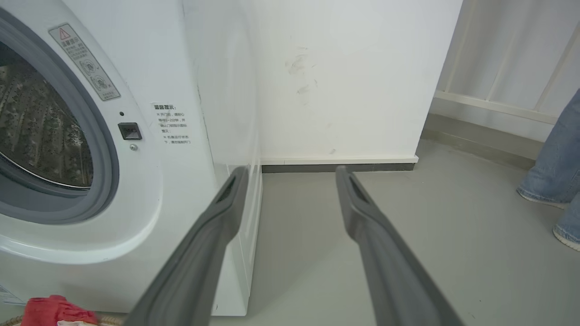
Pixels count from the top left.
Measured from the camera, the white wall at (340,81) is 79 cm away.
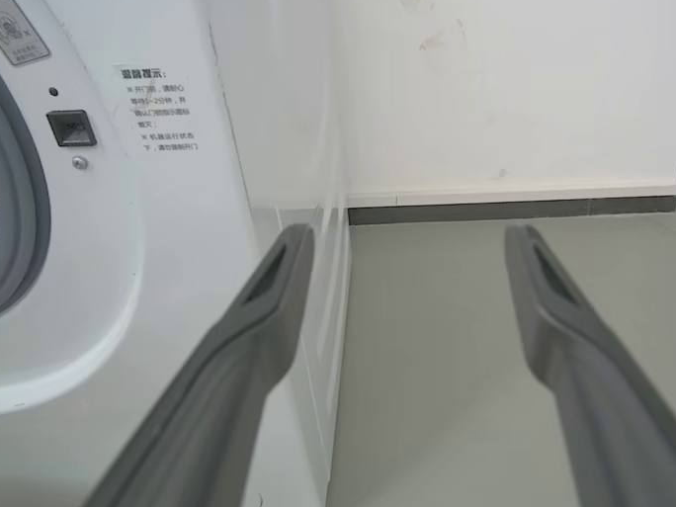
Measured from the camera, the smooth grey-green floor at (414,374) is 71 cm away.
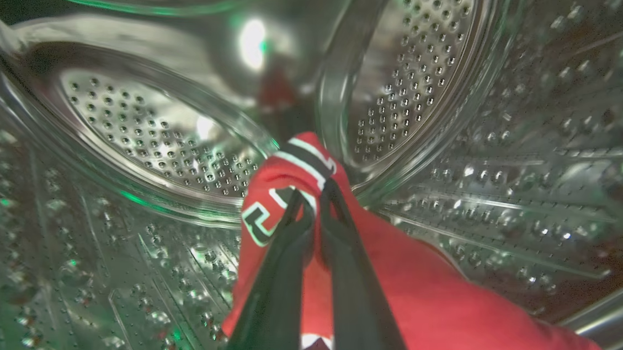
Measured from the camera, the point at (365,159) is 41 cm away.
